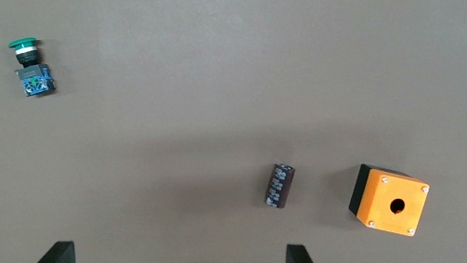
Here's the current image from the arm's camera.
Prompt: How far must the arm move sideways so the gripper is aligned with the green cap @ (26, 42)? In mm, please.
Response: It comes to 238 mm to the left.

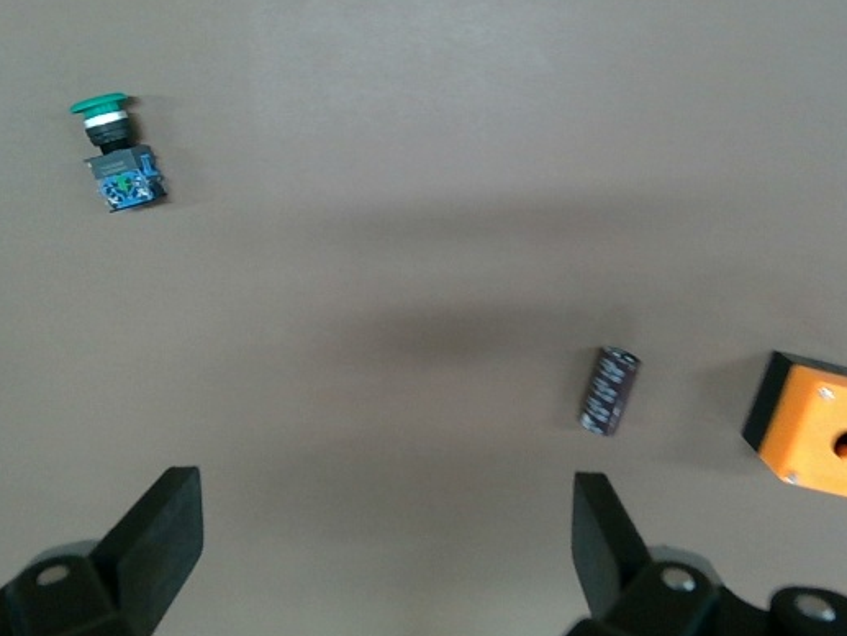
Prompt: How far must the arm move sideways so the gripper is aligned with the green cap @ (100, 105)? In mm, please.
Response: It comes to 216 mm to the left.

